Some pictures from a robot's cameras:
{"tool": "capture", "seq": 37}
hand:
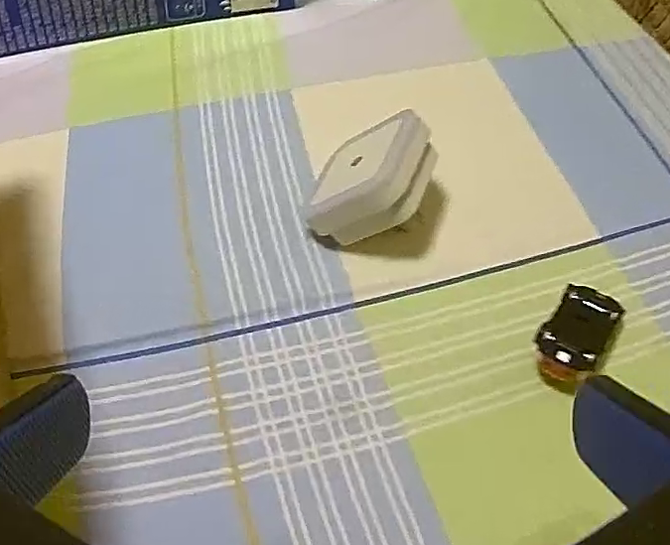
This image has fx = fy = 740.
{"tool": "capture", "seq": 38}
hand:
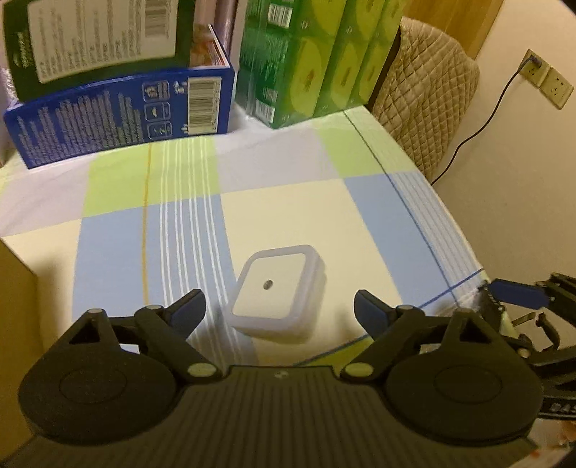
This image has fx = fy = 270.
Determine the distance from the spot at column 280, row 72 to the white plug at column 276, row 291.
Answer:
About 25.0 cm apart.
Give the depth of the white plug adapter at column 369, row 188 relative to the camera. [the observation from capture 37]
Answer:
The depth is 34.5 cm.
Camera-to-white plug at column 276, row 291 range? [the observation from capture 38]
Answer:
16.9 cm from the camera.
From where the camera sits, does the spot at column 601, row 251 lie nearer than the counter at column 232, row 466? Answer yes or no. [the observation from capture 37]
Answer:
no
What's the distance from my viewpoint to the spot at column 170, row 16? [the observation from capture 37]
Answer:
It's 50.6 cm away.
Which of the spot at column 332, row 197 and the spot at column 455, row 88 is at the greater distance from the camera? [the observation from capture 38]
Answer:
The spot at column 455, row 88 sits farther back.
